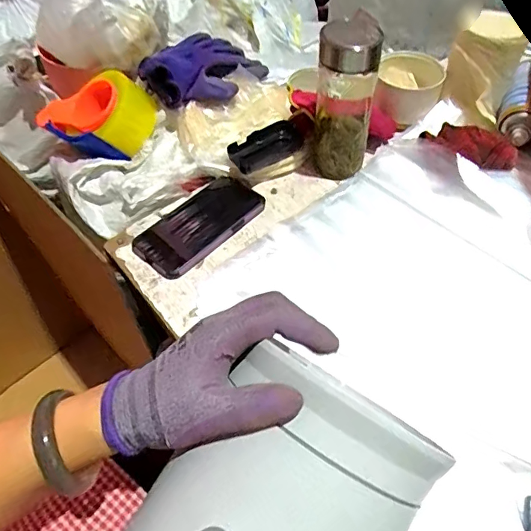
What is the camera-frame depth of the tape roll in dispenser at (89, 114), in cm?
64.3
